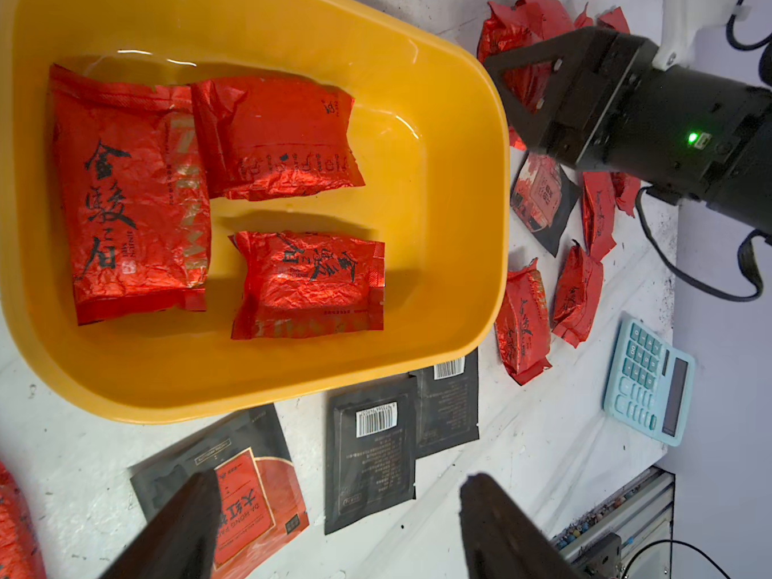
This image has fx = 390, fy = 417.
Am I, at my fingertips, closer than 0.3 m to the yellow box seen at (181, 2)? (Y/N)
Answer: Y
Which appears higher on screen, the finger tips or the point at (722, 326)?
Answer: the point at (722, 326)
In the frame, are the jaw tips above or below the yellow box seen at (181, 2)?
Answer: below
